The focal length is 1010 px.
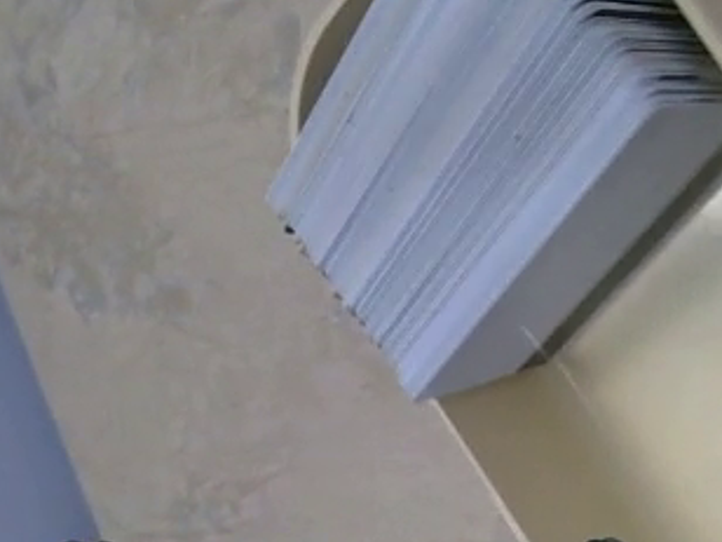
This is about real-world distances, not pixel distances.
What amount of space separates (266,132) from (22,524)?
0.862 ft

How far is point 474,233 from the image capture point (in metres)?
0.194

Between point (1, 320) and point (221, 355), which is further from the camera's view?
point (1, 320)

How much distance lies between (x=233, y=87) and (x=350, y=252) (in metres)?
0.114

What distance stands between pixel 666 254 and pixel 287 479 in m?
0.168

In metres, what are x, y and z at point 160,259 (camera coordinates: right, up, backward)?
(-0.070, 0.003, -0.358)

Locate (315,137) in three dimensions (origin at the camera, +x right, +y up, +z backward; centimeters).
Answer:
(-0.9, 2.7, -21.3)

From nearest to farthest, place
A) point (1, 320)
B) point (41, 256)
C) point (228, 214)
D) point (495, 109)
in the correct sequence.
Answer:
point (495, 109) → point (228, 214) → point (41, 256) → point (1, 320)

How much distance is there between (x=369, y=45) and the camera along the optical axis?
198 millimetres

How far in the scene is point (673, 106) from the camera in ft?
0.552

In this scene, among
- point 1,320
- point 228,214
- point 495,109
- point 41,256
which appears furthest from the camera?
point 1,320

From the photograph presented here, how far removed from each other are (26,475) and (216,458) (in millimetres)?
150

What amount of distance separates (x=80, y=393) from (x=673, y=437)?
264 millimetres

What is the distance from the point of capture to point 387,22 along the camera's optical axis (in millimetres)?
194

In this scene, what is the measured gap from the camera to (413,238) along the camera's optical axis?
0.204 metres

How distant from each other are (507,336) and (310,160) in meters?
0.056

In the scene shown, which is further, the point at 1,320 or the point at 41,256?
the point at 1,320

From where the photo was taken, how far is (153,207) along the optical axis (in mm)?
353

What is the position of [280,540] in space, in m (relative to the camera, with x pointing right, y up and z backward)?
(-0.029, -0.097, -0.355)

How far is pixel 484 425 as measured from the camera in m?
0.230

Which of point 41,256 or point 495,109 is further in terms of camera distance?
point 41,256

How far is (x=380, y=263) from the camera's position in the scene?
0.211 meters

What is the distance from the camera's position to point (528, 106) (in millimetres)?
180
